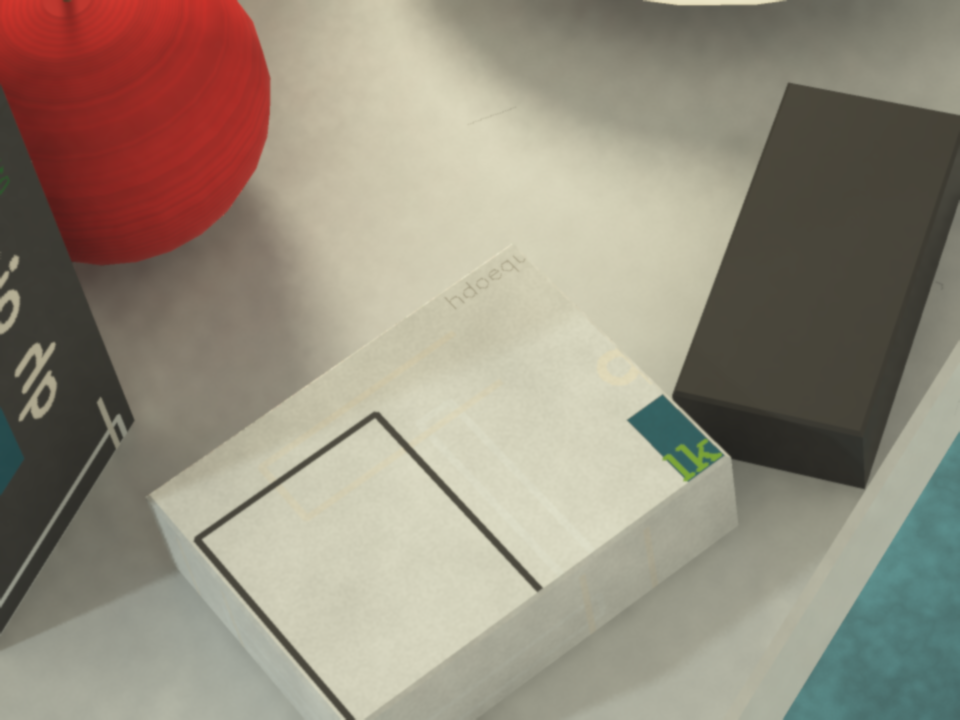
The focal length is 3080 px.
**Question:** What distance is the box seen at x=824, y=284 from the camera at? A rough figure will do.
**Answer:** Roughly 62 centimetres.

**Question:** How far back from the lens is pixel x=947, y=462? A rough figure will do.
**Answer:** Approximately 145 centimetres.

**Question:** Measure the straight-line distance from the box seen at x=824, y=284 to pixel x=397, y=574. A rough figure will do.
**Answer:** Around 11 centimetres.

